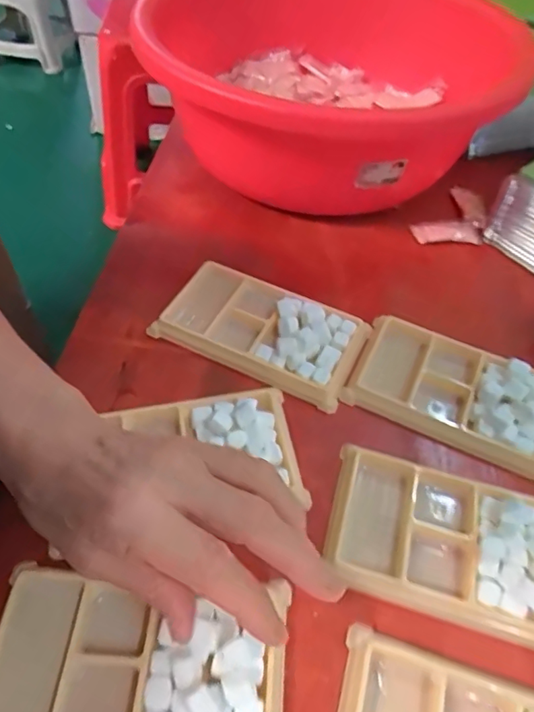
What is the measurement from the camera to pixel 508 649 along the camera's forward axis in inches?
10.25

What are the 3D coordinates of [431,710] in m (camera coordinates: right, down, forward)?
(0.073, 0.157, 0.242)

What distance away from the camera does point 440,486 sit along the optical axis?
306mm

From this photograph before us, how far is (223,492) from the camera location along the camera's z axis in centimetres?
21.8

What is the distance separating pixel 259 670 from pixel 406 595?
80mm

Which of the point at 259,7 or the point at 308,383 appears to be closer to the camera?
the point at 308,383

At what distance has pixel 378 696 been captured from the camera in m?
0.250

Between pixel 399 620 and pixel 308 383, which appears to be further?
pixel 308 383

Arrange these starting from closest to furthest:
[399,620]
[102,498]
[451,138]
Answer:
[102,498]
[399,620]
[451,138]

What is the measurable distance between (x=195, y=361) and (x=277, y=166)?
0.163 m

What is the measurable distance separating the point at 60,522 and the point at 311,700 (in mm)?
139

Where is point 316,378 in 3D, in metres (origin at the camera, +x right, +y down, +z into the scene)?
(0.032, 0.014, 0.341)

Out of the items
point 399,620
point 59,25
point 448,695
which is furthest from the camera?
point 59,25

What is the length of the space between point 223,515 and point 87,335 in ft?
0.687

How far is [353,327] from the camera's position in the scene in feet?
1.195

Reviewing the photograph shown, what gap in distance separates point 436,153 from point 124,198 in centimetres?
120.7

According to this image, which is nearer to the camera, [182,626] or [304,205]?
[182,626]

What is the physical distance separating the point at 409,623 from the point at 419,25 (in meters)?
0.488

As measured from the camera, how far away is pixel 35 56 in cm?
196.4

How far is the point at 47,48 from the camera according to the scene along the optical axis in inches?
77.57

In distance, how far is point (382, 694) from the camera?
0.819 feet

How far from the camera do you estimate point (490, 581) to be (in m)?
0.268

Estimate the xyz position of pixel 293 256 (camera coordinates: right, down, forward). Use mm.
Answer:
(22, -82, 433)
